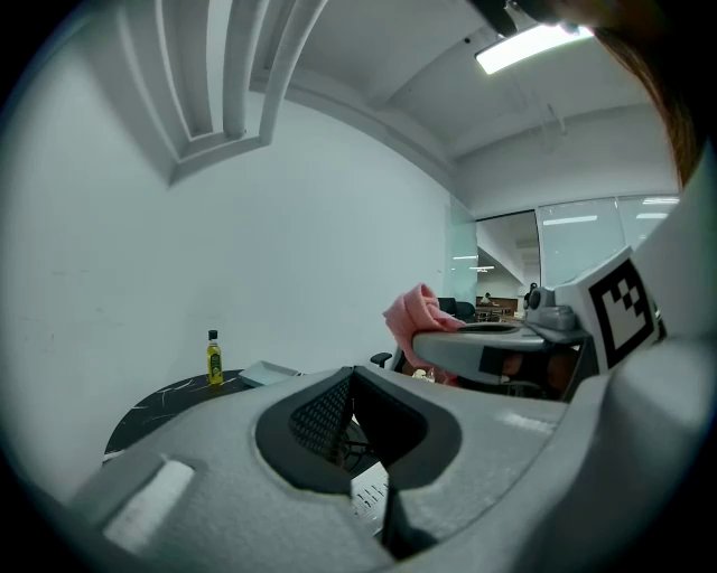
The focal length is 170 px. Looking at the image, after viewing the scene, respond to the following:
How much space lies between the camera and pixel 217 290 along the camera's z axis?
2.548 feet

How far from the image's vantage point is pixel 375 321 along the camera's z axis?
4.344 ft

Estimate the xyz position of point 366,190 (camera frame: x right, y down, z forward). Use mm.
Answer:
(94, -764, 1274)

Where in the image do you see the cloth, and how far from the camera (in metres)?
(416, 318), 0.143 metres

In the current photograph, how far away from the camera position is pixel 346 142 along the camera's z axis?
1.175 m

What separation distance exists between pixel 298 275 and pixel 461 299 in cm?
211.2

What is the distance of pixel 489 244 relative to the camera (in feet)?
10.521

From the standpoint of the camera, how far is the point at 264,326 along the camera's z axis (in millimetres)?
910

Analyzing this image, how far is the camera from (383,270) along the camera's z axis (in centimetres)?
136.0

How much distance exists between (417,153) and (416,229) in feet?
4.000

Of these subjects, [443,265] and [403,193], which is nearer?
[403,193]

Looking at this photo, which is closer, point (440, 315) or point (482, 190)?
point (440, 315)

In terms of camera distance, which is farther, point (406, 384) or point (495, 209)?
point (495, 209)

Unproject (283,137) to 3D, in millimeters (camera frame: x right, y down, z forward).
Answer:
(-501, -1038, 912)

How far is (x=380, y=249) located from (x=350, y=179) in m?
0.600

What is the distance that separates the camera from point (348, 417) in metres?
0.095

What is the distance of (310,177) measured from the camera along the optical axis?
3.379 ft

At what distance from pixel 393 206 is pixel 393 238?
0.308 m
